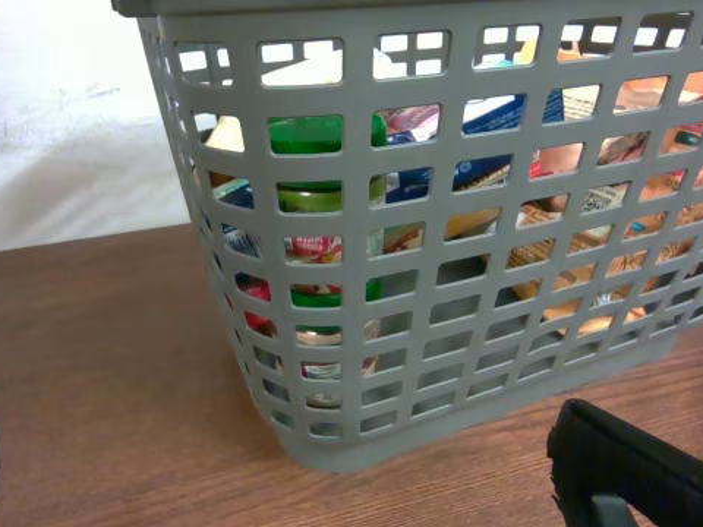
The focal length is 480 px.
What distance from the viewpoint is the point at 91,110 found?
505 mm

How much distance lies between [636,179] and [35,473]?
1.196 feet

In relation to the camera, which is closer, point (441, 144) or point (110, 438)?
point (441, 144)

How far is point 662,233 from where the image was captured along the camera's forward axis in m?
0.256

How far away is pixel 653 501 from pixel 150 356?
36.6 centimetres

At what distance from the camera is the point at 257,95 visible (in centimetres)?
14.4

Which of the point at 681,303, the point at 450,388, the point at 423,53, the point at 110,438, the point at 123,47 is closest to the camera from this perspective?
the point at 450,388

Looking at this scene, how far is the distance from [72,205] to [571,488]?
59.9 centimetres

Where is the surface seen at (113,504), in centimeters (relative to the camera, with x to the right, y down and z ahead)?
(-13.7, 13.9, 26.1)

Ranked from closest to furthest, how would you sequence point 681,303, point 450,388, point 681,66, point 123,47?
1. point 681,66
2. point 450,388
3. point 681,303
4. point 123,47

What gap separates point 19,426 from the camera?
1.005 ft

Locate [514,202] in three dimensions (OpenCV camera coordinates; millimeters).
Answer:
(64, -24, 195)

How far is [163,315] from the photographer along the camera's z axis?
42.1 centimetres

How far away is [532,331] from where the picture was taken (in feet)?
0.869

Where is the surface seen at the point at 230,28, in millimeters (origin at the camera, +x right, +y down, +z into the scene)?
(-35, -68, 134)

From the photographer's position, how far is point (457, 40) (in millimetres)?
151

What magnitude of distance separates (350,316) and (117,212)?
1.564 feet

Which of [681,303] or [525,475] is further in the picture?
[681,303]

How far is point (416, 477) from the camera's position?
0.284 metres

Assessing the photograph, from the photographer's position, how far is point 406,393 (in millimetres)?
251

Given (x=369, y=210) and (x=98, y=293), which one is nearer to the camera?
(x=369, y=210)

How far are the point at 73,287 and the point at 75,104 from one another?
0.669 ft

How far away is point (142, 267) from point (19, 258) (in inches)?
6.24
